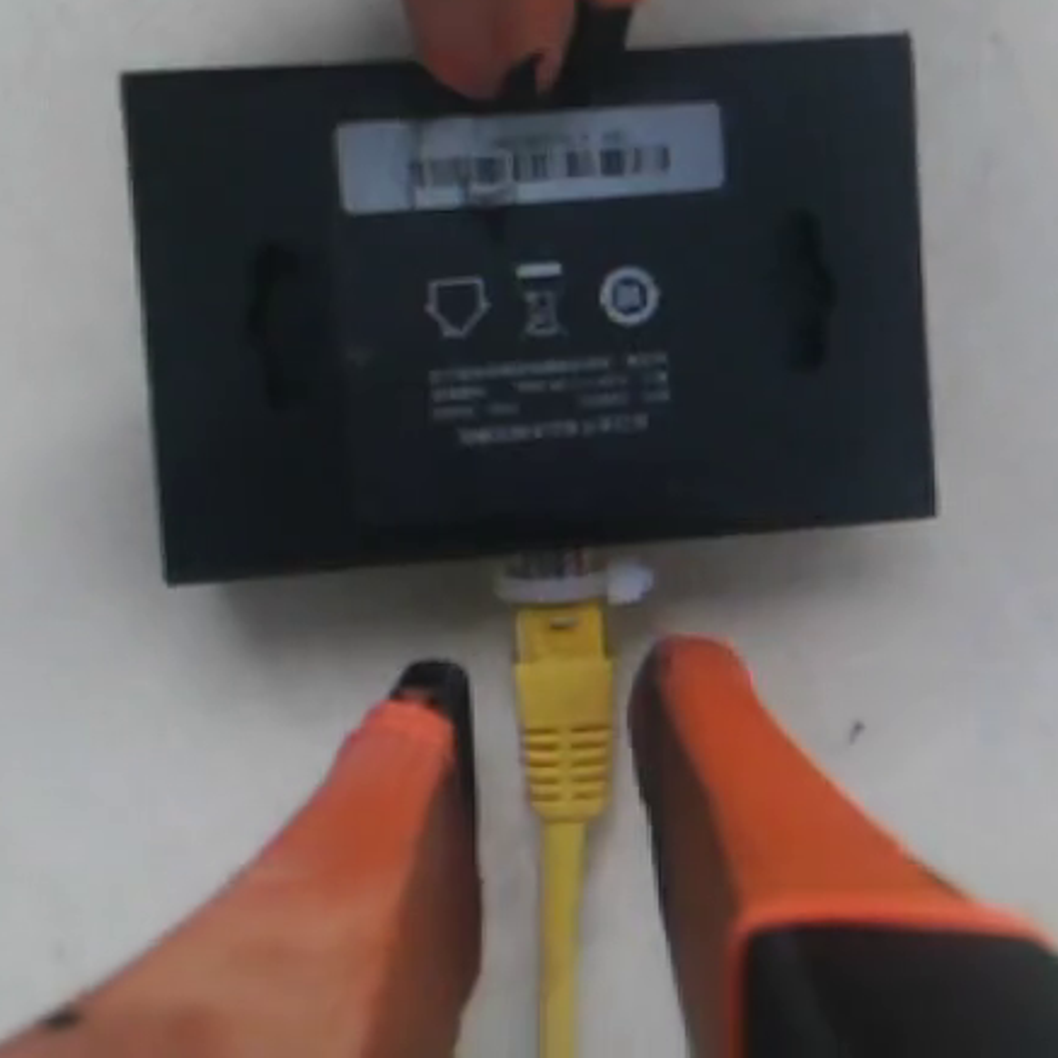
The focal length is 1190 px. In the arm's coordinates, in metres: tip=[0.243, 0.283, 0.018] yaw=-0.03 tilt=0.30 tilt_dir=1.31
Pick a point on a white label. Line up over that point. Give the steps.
White label: pixel (572, 156)
Where the gripper would land: (548, 704)
Error right in the image ≈ 0.001 m
Error up in the image ≈ 0.064 m
Image right, in the arm's axes = (cos(yaw), sin(yaw)) = (cos(-0.03), sin(-0.03)) = (1.000, -0.030)
Image up, in the arm's axes = (-sin(yaw), cos(yaw)) = (0.030, 1.000)
Move = error right × image right + error up × image up = 0.001 × (1.000, -0.030) + 0.064 × (0.030, 1.000) = (0.003, 0.064) m
Target = tip + move = (0.243, 0.283) + (0.003, 0.064) = (0.246, 0.347) m
Distance to move = √(0.003² + 0.064²) = 0.064 m
Lined up to begin with (within 0.02 m)? 0.064 ≥ 0.02, so no
